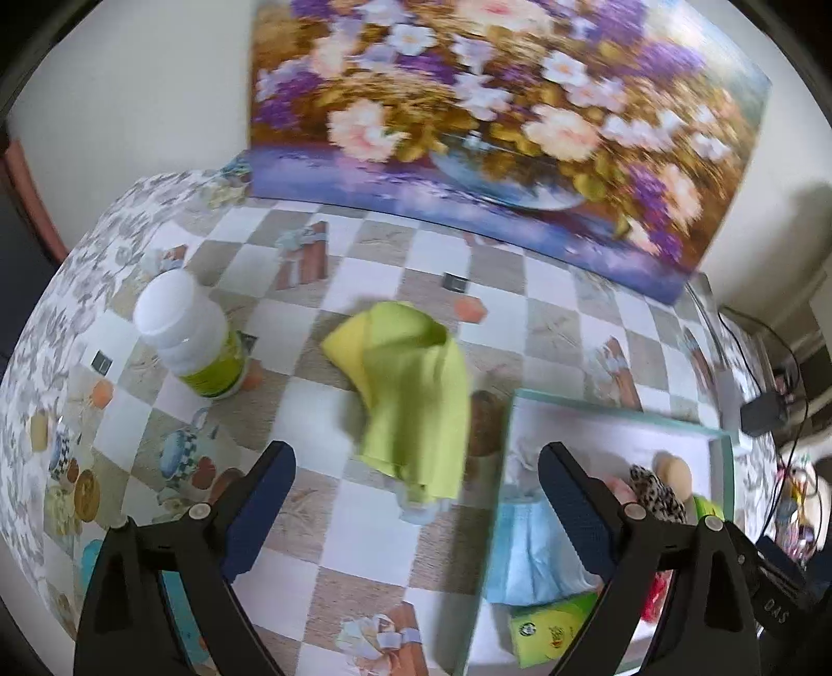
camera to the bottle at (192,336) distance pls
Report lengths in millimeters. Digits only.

158

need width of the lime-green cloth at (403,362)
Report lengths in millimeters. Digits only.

67

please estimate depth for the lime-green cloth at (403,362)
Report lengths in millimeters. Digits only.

199

